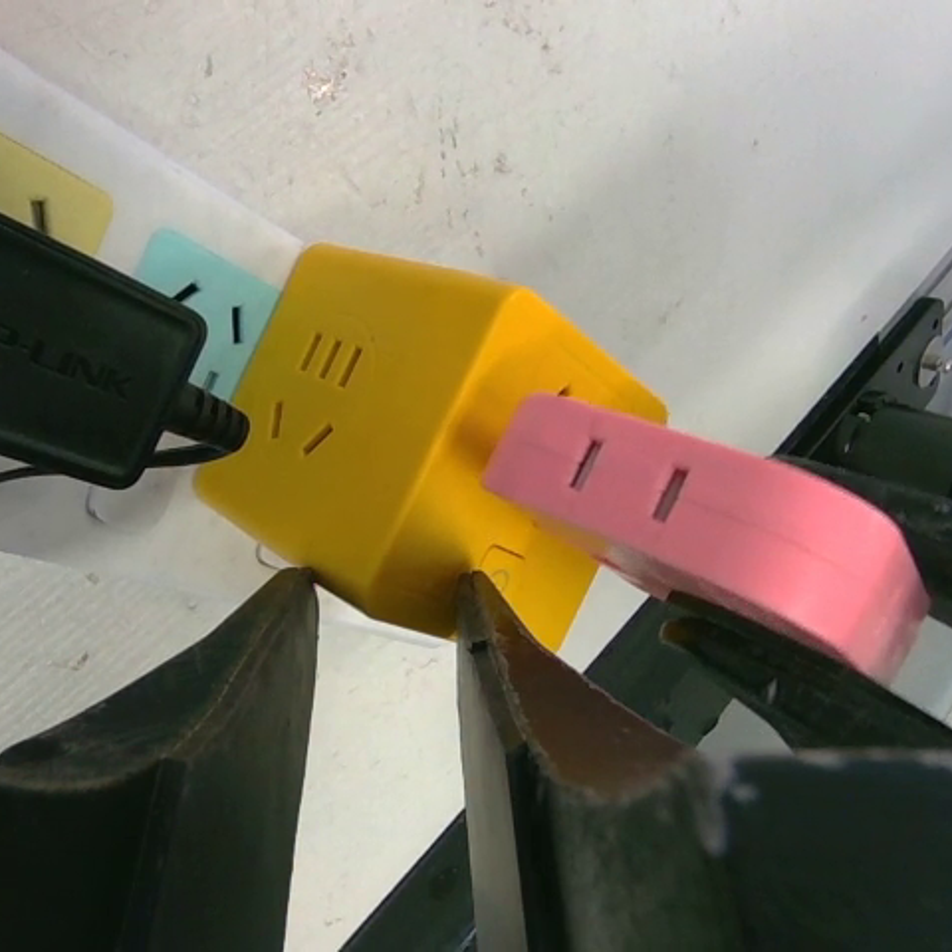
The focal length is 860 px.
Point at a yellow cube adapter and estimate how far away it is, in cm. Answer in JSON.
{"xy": [405, 356], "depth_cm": 14.3}
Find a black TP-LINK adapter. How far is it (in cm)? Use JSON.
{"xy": [8, 346], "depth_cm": 9.5}
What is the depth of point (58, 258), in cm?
9.4
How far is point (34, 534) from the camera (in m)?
0.188
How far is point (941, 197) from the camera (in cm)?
43.7
